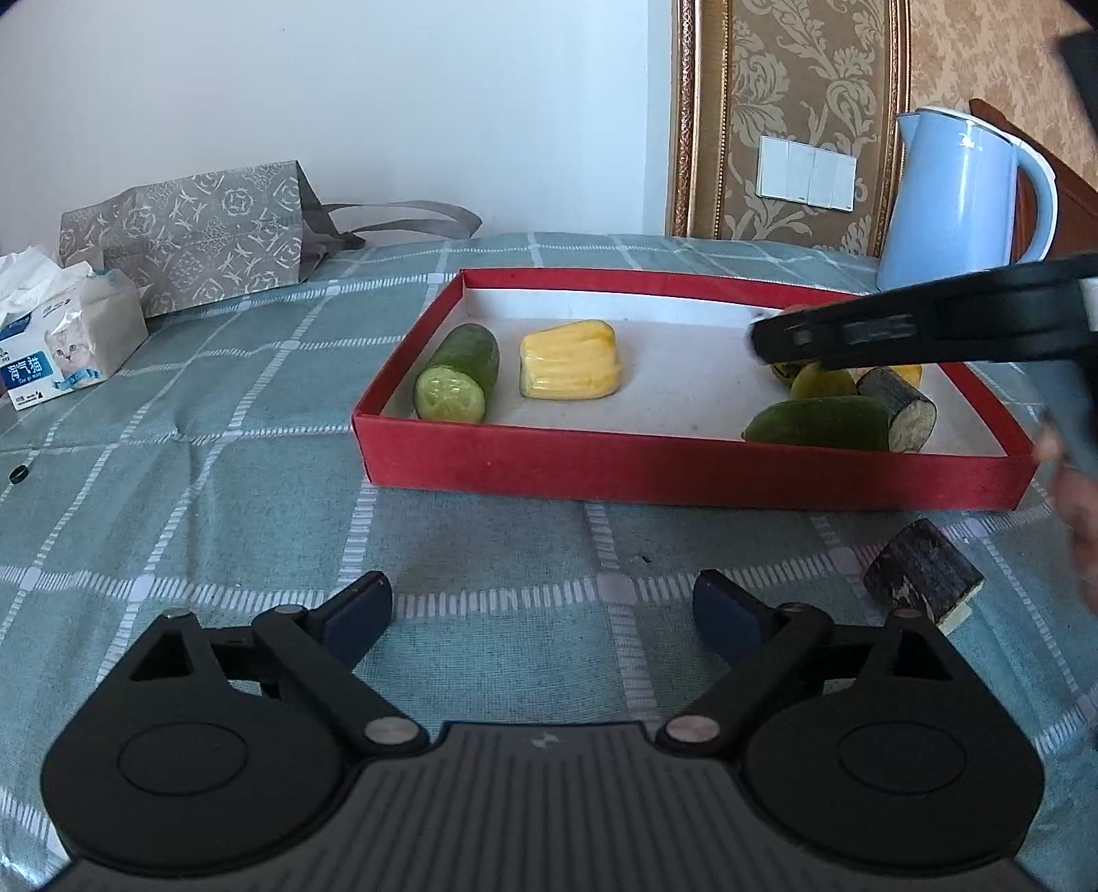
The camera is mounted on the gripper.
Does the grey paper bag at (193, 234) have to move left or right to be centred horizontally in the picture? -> Right.
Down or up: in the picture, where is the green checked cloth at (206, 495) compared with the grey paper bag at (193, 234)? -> Down.
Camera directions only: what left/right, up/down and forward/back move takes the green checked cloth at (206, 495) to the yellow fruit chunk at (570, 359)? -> Right by 16.3 centimetres, up by 6.3 centimetres, forward by 4.4 centimetres.
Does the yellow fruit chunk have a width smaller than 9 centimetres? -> Yes.
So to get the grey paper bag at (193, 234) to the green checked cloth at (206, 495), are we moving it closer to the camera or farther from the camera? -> Closer.
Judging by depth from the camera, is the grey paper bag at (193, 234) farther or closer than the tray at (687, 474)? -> Farther.
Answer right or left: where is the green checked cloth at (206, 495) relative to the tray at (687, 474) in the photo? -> Left.
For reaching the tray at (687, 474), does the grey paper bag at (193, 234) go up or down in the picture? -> Down.
